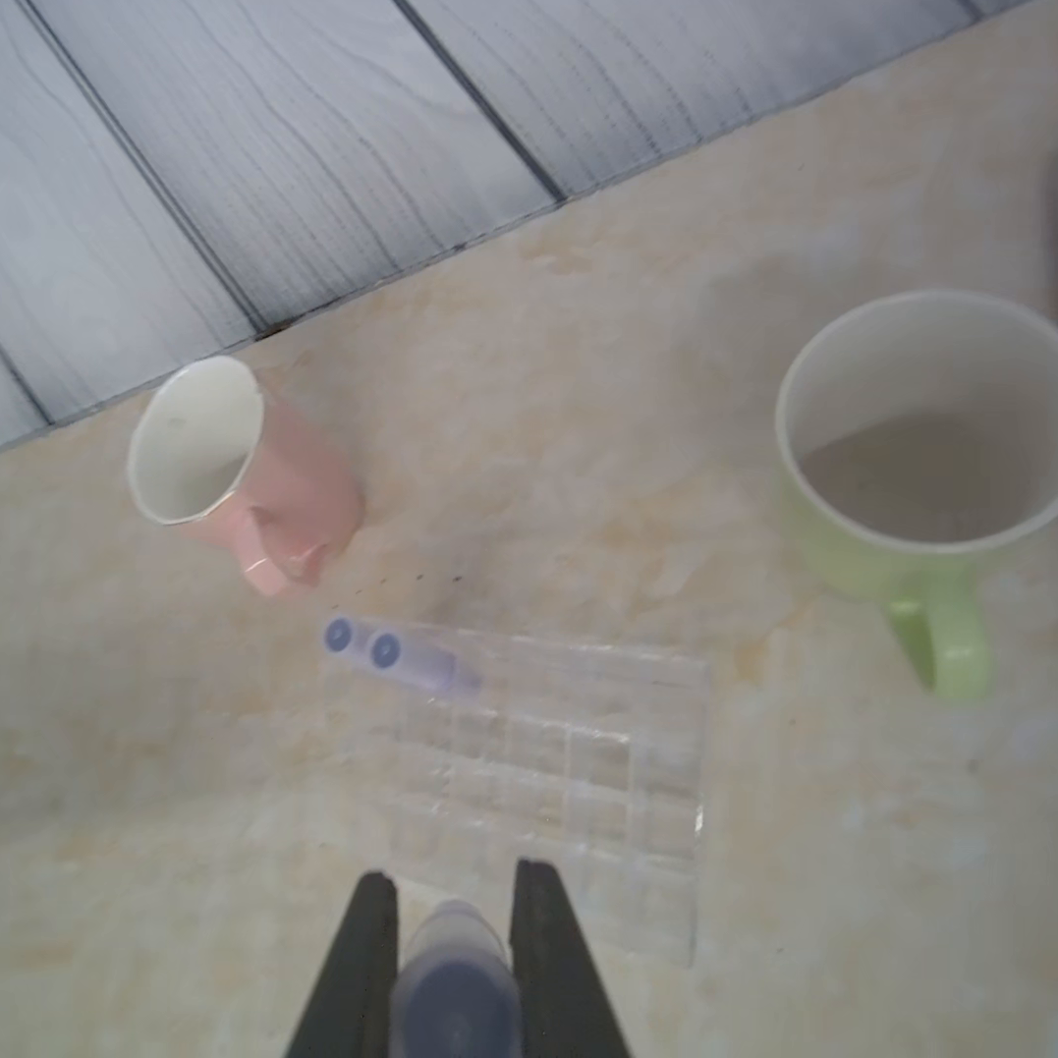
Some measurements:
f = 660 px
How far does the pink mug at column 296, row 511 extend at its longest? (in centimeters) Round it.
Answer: 12 cm.
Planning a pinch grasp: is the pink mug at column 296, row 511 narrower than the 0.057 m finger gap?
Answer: No.
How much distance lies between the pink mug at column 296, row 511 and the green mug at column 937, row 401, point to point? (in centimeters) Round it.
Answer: 28 cm.
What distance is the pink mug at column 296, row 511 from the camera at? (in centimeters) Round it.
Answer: 33 cm.
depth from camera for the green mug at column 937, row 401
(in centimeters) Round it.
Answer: 25 cm.
